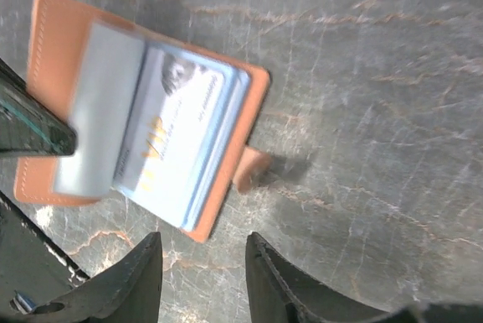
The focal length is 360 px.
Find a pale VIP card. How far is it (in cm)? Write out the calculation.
Pixel: (181, 85)
Endpoints: (148, 209), (190, 59)
Size in pixels = sqrt((190 - 148)^2 + (209 - 59)^2) = 156 px
Real size ≈ 9.1 cm
Depth = focal length * real size / size in pixels = 360 * 9.1 / 156 = 21.0 cm
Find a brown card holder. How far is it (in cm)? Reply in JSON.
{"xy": [64, 17], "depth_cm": 15.9}
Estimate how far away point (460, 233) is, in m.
0.157
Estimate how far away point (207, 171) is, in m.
0.200
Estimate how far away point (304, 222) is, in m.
0.191
